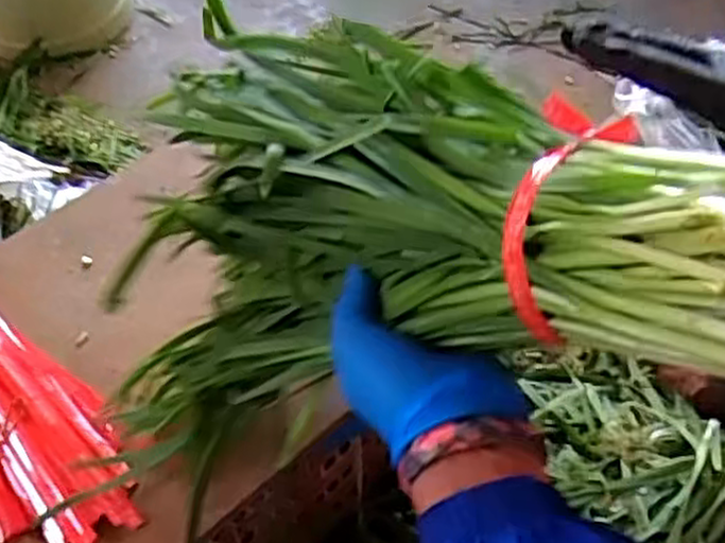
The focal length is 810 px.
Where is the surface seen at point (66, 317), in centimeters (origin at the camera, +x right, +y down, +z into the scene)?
(-24.8, 3.8, 67.0)

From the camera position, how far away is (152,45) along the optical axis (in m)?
1.482

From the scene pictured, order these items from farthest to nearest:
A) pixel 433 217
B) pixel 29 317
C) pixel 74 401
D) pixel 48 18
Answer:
pixel 48 18
pixel 29 317
pixel 74 401
pixel 433 217

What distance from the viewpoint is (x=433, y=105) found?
0.396m

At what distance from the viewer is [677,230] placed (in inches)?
10.98

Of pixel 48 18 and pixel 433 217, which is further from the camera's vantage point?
pixel 48 18

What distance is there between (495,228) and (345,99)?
0.142m

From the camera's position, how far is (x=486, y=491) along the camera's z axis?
32.3 centimetres

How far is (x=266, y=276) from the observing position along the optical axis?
1.606 feet

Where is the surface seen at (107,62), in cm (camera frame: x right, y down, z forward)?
(-46.2, -38.1, 144.4)

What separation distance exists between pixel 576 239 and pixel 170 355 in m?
0.311

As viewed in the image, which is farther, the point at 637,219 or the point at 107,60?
the point at 107,60

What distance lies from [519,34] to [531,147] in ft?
3.660

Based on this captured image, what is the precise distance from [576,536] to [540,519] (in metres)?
0.015

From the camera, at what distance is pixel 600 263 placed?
12.07 inches

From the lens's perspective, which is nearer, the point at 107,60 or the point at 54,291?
the point at 54,291

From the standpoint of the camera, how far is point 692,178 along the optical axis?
0.985ft

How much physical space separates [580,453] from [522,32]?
89.6 centimetres

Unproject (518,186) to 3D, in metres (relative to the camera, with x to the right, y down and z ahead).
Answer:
(0.064, -0.035, 0.334)

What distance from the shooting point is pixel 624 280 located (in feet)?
0.988

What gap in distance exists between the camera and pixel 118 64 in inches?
57.38

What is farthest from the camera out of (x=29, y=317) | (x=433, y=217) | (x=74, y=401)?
(x=29, y=317)

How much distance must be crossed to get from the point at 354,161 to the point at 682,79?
0.162 meters
